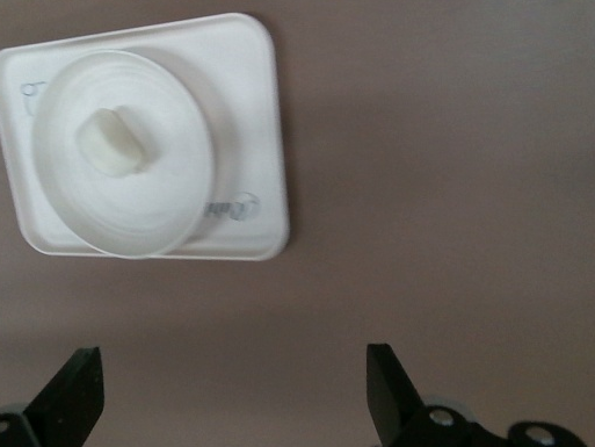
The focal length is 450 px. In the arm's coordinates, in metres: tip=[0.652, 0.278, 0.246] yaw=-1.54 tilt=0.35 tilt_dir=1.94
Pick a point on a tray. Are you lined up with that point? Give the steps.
Tray: pixel (251, 117)
Where the gripper would land: (341, 197)
Gap right in the picture ≈ -0.080 m
Gap up in the picture ≈ 0.067 m
Picture right, in the arm's axes = (cos(yaw), sin(yaw)) = (cos(-1.54), sin(-1.54)) = (0.031, -1.000)
Picture up, in the arm's axes = (-sin(yaw), cos(yaw)) = (1.000, 0.031)
Move = gap right · picture right + gap up · picture up = -0.080 · (0.031, -1.000) + 0.067 · (1.000, 0.031) = (0.065, 0.082) m
Target = tip + move = (0.652, 0.278) + (0.065, 0.082) = (0.717, 0.360) m
Distance to move = √(0.065² + 0.082²) = 0.105 m
Lined up (within 0.02 m)? 0.105 ≥ 0.02, so no
